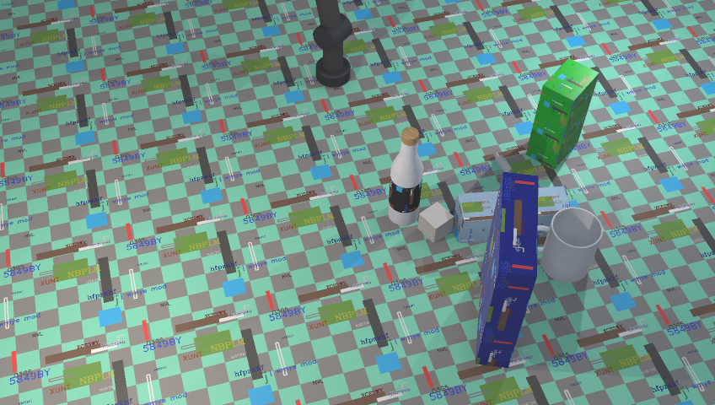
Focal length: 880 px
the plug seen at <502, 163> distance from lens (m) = 1.8
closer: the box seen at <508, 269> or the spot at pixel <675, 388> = box seen at <508, 269>
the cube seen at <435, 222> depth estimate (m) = 1.7
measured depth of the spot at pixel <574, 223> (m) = 1.6
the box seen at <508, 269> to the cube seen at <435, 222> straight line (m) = 0.4
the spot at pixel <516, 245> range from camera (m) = 1.3
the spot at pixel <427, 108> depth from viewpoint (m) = 1.9
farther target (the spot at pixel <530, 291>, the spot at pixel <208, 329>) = spot at pixel <208, 329>
